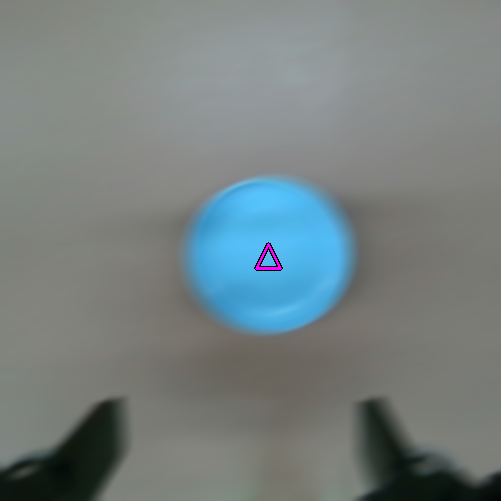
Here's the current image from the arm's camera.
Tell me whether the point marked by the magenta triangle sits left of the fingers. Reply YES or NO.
NO

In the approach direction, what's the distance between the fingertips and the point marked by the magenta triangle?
35.6 cm

